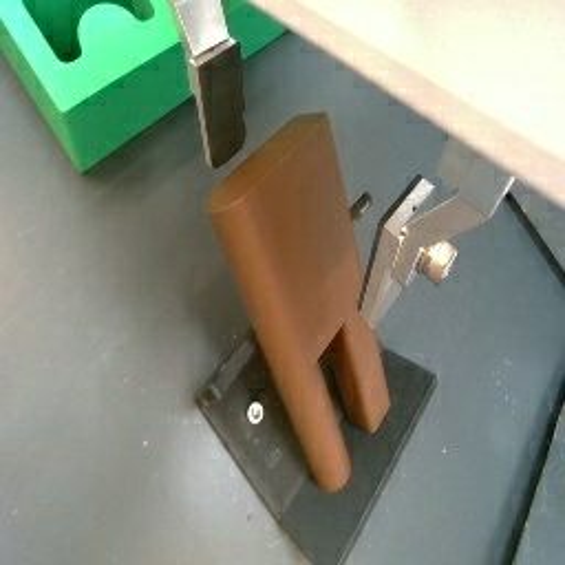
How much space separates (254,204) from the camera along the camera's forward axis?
13.0cm

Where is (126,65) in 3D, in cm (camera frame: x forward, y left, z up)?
(19.4, 8.5, 9.3)

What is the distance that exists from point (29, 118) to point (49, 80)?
57 millimetres

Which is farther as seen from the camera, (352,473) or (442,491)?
(442,491)

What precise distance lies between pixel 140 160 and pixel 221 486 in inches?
6.69

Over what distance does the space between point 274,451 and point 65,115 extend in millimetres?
186

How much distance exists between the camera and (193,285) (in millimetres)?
229

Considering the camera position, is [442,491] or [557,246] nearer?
[442,491]

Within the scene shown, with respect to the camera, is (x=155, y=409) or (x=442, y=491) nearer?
(x=155, y=409)

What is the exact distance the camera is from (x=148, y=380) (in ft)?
0.681

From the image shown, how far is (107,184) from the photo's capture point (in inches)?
8.87

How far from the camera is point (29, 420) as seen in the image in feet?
0.605

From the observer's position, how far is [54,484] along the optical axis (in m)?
0.181

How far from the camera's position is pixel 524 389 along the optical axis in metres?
0.303

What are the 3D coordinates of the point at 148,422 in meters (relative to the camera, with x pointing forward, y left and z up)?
(0.202, 0.075, -0.062)

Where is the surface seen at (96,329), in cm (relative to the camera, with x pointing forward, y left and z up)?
(20.4, 10.7, -2.1)

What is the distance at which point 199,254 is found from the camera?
235mm

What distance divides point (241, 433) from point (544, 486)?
0.247 meters

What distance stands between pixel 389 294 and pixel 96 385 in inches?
6.62

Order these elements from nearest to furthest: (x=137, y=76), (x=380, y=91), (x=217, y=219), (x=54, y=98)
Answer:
(x=217, y=219) < (x=54, y=98) < (x=137, y=76) < (x=380, y=91)

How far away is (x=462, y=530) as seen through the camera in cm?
25.3

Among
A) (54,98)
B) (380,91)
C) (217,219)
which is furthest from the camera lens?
(380,91)

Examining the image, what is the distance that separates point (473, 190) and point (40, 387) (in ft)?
0.711
